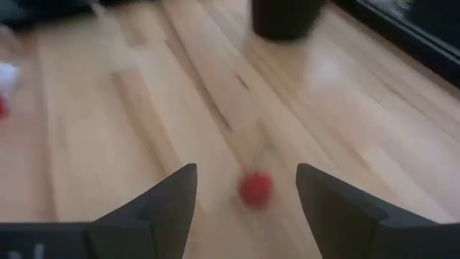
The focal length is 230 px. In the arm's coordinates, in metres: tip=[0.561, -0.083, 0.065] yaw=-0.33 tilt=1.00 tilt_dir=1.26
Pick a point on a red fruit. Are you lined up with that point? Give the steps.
Red fruit: pixel (255, 188)
Going straight down, the gripper lands at: (245, 217)
Error right in the image ~ 0.007 m
Error up in the image ~ 0.017 m
Image right, in the arm's axes = (cos(yaw), sin(yaw)) = (cos(-0.33), sin(-0.33)) = (0.946, -0.324)
Image up, in the arm's axes = (-sin(yaw), cos(yaw)) = (0.324, 0.946)
Move = error right * image right + error up * image up = 0.007 * (0.946, -0.324) + 0.017 * (0.324, 0.946) = (0.012, 0.014) m
Target = tip + move = (0.561, -0.083) + (0.012, 0.014) = (0.573, -0.069) m
Distance to move = sqrt(0.012**2 + 0.014**2) = 0.018 m
Lined up (within 0.02 m)? 0.018 < 0.02, so yes
